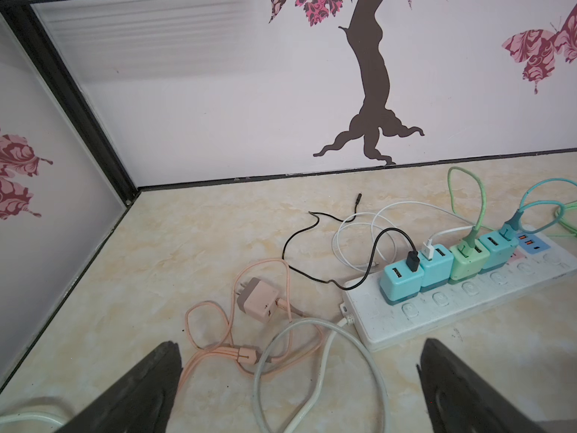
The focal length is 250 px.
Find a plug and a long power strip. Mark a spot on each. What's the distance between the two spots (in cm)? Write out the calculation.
Plug: pixel (256, 299), depth ≈ 33.0 cm
Long power strip: pixel (539, 263), depth ≈ 32.6 cm
Difference across the image ≈ 37.3 cm
Depth difference = 33.0 - 32.6 = 0.4 cm
Distance = √(difference across the image² + depth difference²) = √(37.3² + 0.4²) = 37.3 cm
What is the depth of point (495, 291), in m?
0.304
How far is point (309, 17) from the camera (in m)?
0.440
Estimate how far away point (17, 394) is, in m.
0.296
